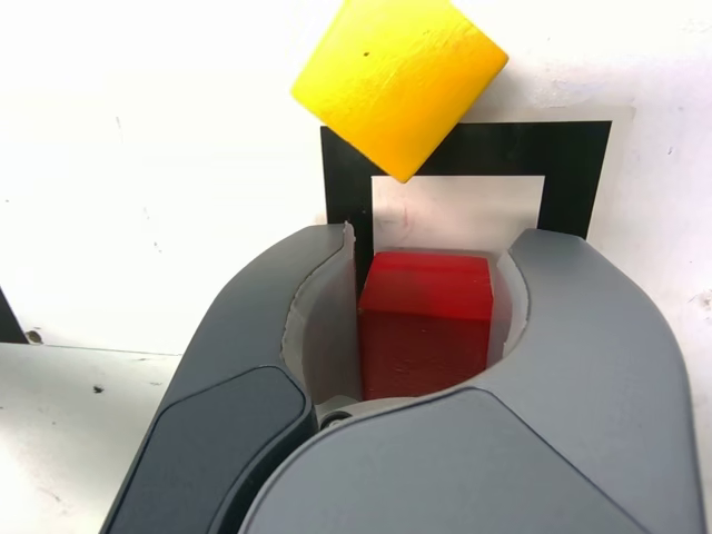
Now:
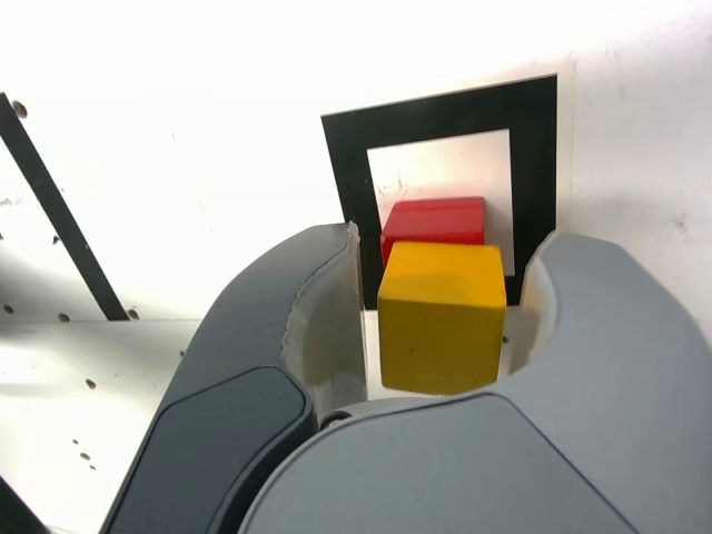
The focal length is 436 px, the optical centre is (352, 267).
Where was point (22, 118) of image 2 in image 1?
out of view
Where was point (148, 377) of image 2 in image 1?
[46, 412]
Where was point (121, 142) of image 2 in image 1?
[40, 120]
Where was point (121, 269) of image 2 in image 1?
[23, 281]
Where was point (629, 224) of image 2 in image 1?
[653, 295]
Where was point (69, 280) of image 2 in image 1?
out of view
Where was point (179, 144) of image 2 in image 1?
[124, 133]
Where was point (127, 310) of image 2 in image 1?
[26, 332]
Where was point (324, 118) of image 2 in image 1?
[324, 129]
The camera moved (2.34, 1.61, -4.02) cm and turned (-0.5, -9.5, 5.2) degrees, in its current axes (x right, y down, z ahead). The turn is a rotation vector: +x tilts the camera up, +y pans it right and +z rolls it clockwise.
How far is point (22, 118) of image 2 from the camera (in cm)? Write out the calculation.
Same point in image 1: out of view, so can't triangulate
Estimated depth ≈ 23.4 cm
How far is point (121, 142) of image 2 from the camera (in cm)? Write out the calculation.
Same point in image 1: (40, 120)
Lens distortion: small
Corrected for the turn = (40, 120) rotated by (0.5, 9.5, -5.2) degrees = (127, 153)
Shift in y = 153 - 142 = 11 px
Pixels from centre = 153 - 267 = -114 px
Depth = (focal length × move down - pixels from centre × move ahead) / shift = (436 × 1.61 - (-114) × (-4.02)) / 11 = (701.96 - 458.28) / 11 = 243.68 / 11 = 22.2 cm
